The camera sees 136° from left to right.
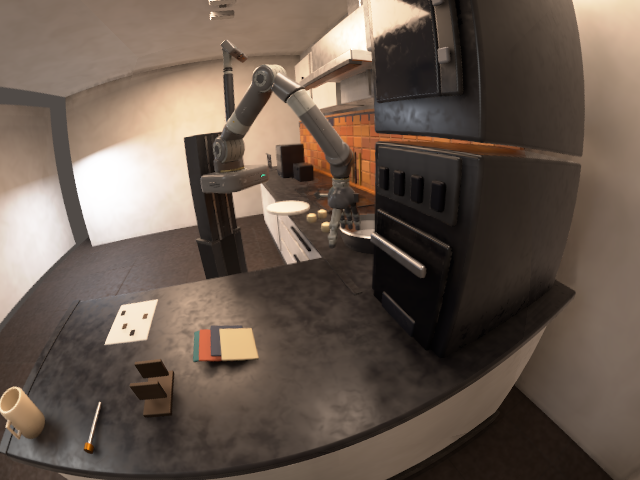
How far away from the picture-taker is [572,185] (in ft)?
1.817

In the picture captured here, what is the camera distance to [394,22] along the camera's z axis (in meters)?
0.443

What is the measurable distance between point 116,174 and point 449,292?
496.1 centimetres

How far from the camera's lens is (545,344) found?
1032mm

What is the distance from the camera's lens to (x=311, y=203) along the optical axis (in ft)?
6.022

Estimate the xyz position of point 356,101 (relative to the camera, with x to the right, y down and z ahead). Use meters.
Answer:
(0.298, -1.130, 1.989)

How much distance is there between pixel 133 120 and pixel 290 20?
9.645ft

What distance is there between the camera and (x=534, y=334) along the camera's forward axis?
575mm

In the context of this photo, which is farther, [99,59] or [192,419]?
[99,59]

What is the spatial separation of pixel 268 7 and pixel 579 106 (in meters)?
2.804

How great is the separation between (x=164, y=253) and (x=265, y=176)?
2.917 meters

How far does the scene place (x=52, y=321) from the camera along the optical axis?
180.8cm

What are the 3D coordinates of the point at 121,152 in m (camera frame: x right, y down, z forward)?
(-3.305, -1.457, 3.475)

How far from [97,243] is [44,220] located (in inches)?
46.51

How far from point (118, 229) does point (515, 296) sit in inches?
208.51

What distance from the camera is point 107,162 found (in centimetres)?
342.8

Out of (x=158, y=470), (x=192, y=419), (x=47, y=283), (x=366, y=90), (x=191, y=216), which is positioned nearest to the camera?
(x=158, y=470)

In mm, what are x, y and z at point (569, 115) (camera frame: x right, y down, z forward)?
(673, -336, 447)

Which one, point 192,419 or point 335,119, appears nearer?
point 192,419

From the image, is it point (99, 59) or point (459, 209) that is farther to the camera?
point (99, 59)

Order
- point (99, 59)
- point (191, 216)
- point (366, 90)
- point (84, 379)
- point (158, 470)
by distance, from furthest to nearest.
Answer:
point (191, 216) → point (99, 59) → point (366, 90) → point (84, 379) → point (158, 470)

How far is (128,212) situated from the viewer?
12.674 ft

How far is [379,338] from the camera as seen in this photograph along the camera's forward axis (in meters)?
0.645
